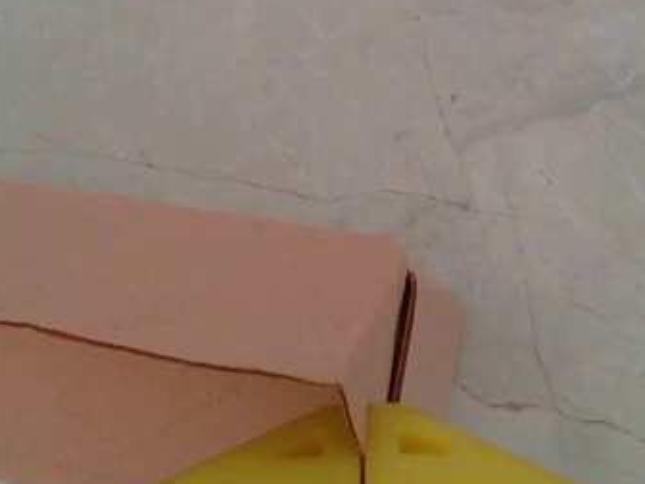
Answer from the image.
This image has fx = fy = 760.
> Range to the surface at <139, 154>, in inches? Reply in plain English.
Seen from the camera, the surface at <139, 154> lies at a depth of 9in.
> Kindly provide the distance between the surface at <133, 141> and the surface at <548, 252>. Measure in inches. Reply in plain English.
distance from the surface at <133, 141> to the surface at <548, 252> is roughly 5in
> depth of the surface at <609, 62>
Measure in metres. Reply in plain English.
In this image, the depth of the surface at <609, 62> is roughly 0.20m.
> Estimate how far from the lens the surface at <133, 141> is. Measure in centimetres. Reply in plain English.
From where the picture was taken, the surface at <133, 141> is about 23cm away.
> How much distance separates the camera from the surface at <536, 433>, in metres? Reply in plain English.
From the lens, the surface at <536, 433> is about 0.20m away.
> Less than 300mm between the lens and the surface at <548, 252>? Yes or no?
Yes
